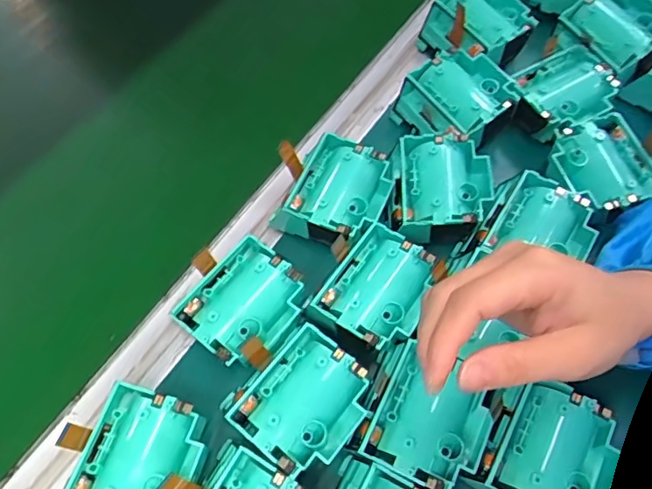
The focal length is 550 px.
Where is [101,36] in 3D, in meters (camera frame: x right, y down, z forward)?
(-0.262, -0.244, 0.650)

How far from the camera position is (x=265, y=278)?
0.362 metres

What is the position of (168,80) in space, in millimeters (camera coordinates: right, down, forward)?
(-194, -203, 684)

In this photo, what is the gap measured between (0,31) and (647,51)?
0.694 metres

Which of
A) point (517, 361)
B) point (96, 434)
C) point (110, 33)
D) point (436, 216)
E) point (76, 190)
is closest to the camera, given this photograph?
point (517, 361)

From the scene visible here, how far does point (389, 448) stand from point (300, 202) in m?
0.176

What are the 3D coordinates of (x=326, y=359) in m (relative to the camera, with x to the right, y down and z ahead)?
(0.001, 0.070, 0.335)

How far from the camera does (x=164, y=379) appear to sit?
0.377m

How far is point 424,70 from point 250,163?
0.382 metres

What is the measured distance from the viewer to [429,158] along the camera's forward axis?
0.395 meters

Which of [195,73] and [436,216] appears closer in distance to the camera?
[436,216]

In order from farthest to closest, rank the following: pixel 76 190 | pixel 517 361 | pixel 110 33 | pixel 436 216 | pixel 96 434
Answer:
1. pixel 76 190
2. pixel 110 33
3. pixel 436 216
4. pixel 96 434
5. pixel 517 361

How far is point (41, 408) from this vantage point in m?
0.784

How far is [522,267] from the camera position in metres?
0.225

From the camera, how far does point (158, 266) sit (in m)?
0.833

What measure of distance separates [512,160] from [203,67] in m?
0.402

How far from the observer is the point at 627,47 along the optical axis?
1.374ft

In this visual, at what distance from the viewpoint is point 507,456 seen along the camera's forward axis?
0.312 meters

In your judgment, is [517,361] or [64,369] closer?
[517,361]

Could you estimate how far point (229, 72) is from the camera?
66.3cm

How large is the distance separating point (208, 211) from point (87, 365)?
0.279 metres

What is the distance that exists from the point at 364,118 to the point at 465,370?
290 mm
